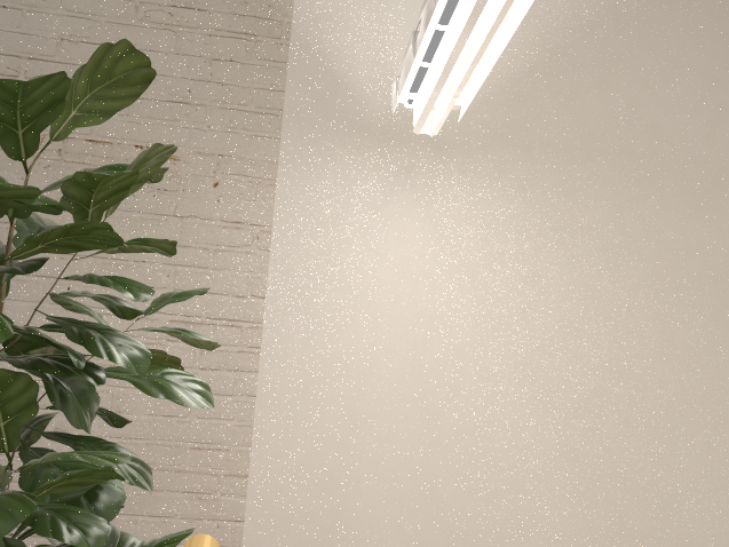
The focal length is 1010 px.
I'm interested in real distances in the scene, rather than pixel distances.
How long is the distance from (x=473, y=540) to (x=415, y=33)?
157 cm

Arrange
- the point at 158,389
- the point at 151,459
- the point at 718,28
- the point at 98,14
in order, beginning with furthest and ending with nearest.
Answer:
the point at 718,28 → the point at 98,14 → the point at 151,459 → the point at 158,389

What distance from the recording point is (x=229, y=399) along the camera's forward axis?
10.3 ft

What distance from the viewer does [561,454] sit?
3210 millimetres

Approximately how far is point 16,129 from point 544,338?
2.55 meters

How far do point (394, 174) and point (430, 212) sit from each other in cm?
17

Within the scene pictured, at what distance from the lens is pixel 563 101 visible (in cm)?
341

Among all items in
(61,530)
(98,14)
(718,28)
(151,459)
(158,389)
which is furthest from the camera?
(718,28)

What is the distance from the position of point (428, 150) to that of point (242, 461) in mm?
1158

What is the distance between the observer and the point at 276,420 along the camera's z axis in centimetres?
314

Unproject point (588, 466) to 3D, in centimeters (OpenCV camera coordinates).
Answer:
(73, 62, 321)

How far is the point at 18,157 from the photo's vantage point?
92 cm

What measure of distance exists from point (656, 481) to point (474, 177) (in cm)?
116

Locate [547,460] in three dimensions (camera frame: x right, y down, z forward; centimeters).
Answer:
(59, 60, 320)

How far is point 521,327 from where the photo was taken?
3267 millimetres

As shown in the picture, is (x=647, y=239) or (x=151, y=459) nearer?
(x=151, y=459)

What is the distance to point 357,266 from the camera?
324 cm

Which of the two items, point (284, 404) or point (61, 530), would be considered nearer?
point (61, 530)

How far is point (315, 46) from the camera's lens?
3.35 m

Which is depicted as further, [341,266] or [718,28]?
[718,28]

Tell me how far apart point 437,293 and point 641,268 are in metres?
0.70

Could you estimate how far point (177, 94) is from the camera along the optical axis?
3.28 m

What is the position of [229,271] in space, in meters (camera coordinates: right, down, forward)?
(-0.42, 0.00, 3.20)
